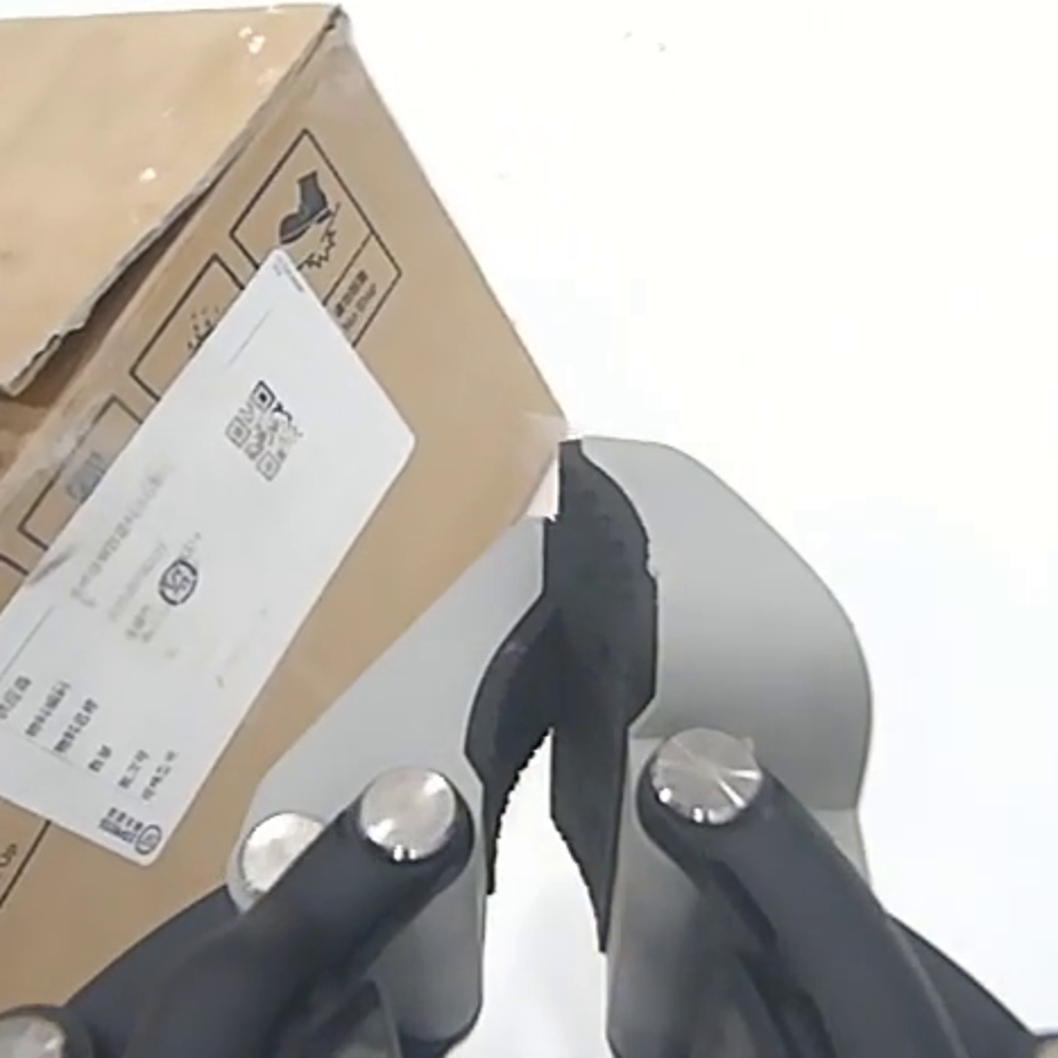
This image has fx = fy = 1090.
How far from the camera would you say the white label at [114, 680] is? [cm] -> 22.9 centimetres.
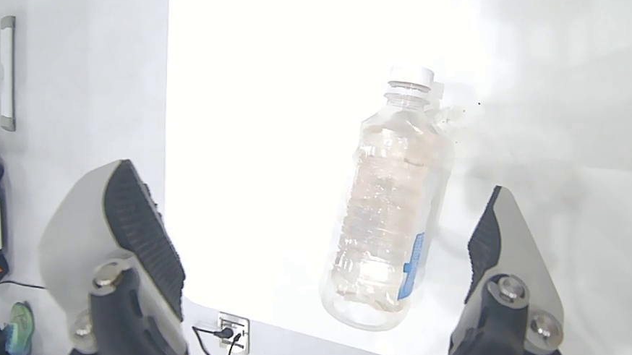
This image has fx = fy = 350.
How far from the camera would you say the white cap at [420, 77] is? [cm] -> 25.2 centimetres.
